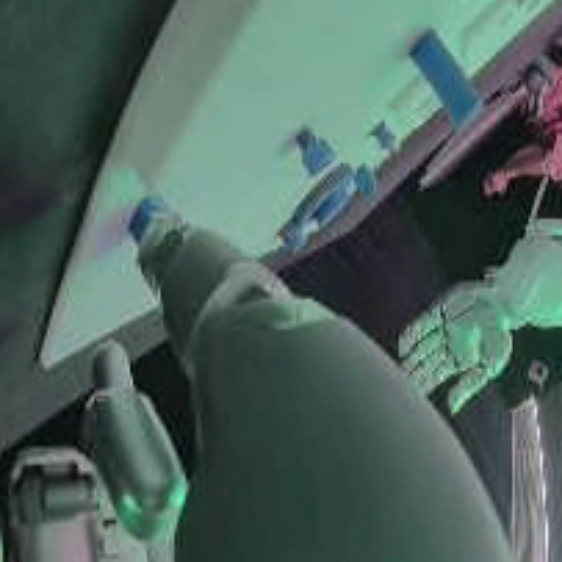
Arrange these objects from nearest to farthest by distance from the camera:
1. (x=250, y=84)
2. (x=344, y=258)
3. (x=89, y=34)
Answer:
(x=89, y=34) → (x=250, y=84) → (x=344, y=258)

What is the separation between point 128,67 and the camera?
9.7 cm

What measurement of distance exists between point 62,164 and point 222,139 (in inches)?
1.97

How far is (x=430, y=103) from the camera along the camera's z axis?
12.72 inches

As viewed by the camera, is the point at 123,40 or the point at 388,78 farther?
the point at 388,78

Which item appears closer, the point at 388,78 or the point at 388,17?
the point at 388,17

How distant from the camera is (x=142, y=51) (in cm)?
9.6

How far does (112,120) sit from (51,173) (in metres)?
0.022

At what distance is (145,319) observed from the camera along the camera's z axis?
26.3cm

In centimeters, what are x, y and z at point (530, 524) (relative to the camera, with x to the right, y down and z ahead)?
(141.6, 94.1, 164.8)

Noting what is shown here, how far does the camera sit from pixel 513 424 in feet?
8.067

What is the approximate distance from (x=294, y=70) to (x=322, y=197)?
0.635 feet

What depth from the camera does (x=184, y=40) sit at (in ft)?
0.304

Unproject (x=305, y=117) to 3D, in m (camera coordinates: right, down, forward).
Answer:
(0.011, -0.055, 0.157)

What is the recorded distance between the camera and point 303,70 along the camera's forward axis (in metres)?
0.124

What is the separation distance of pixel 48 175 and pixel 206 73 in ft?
0.168

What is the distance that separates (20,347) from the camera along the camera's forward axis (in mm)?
146

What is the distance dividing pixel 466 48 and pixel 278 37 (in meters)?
0.233

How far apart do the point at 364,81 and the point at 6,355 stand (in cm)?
19.0

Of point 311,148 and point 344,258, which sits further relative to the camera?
point 344,258

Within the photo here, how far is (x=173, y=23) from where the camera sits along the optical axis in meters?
0.092

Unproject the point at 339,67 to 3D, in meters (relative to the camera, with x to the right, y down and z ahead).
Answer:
(0.023, -0.066, 0.141)

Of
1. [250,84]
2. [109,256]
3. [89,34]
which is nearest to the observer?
[89,34]
